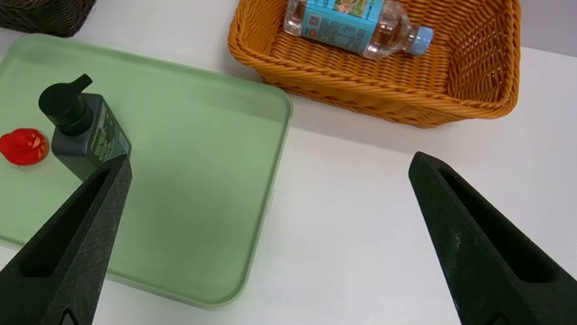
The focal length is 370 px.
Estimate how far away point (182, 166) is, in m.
0.422
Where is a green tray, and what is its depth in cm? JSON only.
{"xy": [202, 118], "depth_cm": 44.6}
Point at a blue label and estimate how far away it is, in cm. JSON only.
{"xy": [343, 11], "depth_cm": 42.2}
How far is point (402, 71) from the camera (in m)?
0.461
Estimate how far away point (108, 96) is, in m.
0.461
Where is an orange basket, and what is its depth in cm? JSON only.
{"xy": [452, 84], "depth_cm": 44.1}
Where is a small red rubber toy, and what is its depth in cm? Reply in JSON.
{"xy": [22, 143], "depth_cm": 39.7}
